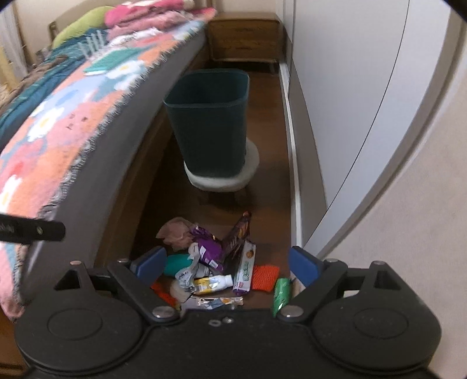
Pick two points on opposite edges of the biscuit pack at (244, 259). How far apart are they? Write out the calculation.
True size ≈ 20.2 cm
Edges: (240, 293), (248, 239)
Size in pixels = √((248 − 240)² + (293 − 239)²) = 55 px
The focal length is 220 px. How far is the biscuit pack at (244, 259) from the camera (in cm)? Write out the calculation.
Distance from the camera = focal length × true size ÷ size in pixels = 220 × 20.2 ÷ 55 = 80.8 cm
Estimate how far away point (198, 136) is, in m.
0.572
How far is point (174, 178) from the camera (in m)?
0.989
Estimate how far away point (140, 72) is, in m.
0.615
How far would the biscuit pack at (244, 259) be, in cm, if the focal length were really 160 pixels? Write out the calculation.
Distance from the camera = focal length × true size ÷ size in pixels = 160 × 20.2 ÷ 55 = 58.8 cm
